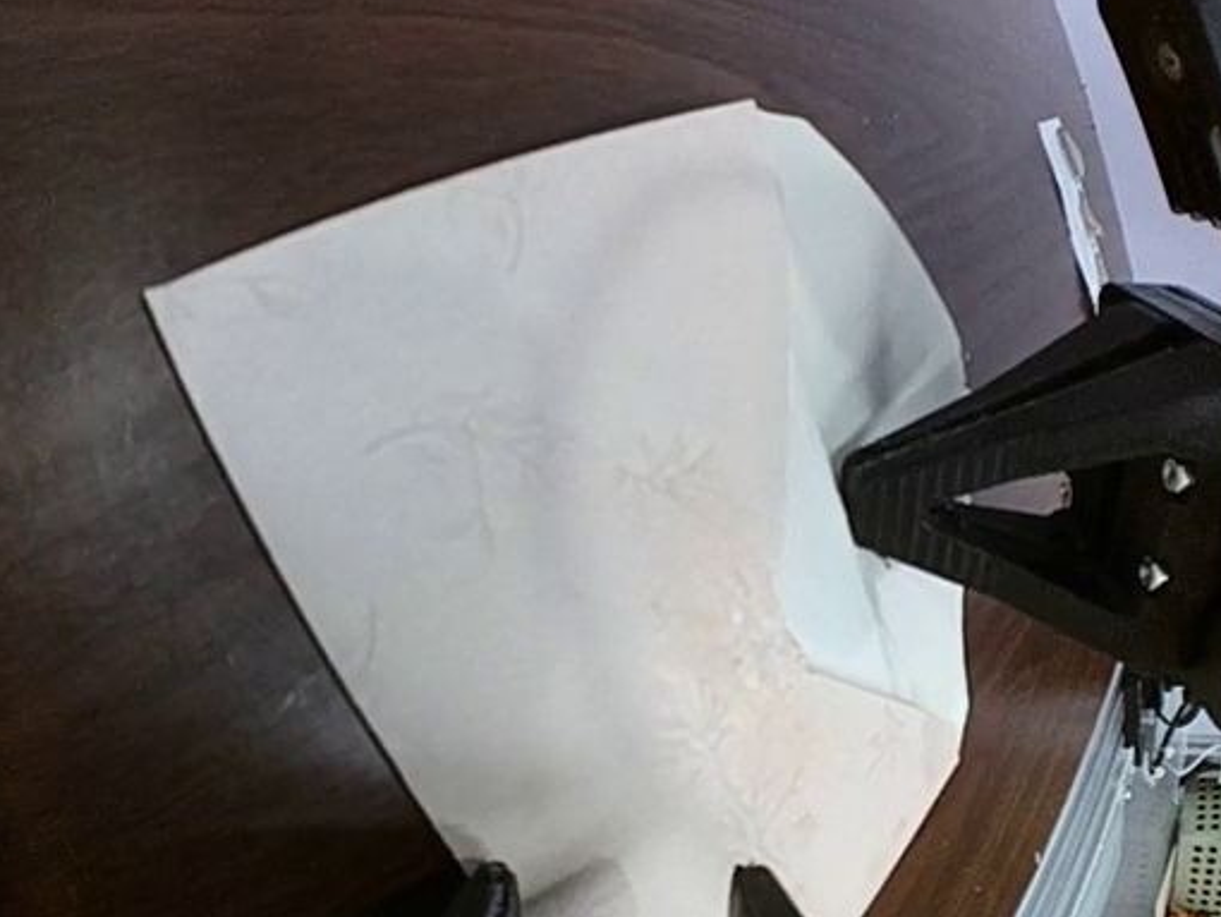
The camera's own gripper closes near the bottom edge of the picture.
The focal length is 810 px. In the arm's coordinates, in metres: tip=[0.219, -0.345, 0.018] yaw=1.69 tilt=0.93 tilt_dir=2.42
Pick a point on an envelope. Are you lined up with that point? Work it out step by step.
Envelope: pixel (527, 410)
Going straight down, the gripper lands at: (561, 877)
Error right in the image ≈ -0.008 m
Error up in the image ≈ 0.063 m
Image right, in the arm's axes = (cos(yaw), sin(yaw)) = (cos(1.69), sin(1.69)) = (-0.119, 0.993)
Image up, in the arm's axes = (-sin(yaw), cos(yaw)) = (-0.993, -0.119)
Move = error right · image right + error up · image up = -0.008 · (-0.119, 0.993) + 0.063 · (-0.993, -0.119) = (-0.062, -0.015) m
New position = tip + move = (0.219, -0.345) + (-0.062, -0.015) = (0.157, -0.360) m
Distance to move = √((-0.062)² + (-0.015)²) = 0.064 m
Lined up (within 0.02 m)? 0.064 ≥ 0.02, so no
